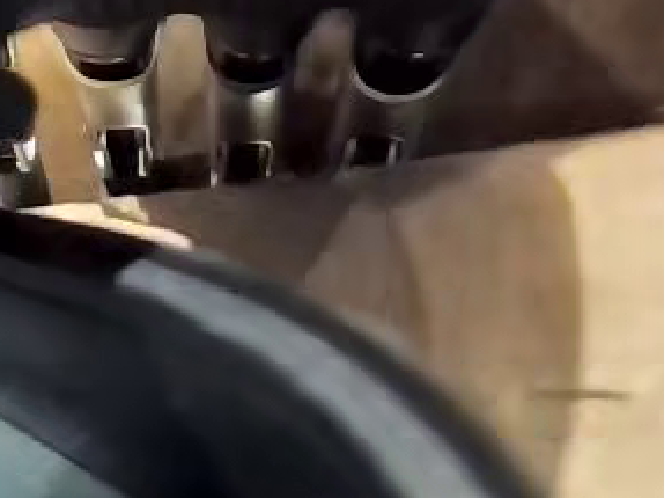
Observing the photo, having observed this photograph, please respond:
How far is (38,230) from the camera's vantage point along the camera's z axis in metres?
0.086

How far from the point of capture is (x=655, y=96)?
6.35 inches

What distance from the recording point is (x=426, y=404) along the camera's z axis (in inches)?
3.61

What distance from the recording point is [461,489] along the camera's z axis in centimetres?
8.6

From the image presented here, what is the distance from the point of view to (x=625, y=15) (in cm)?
15.4

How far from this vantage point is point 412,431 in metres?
0.088

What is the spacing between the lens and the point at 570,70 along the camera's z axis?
0.159 meters
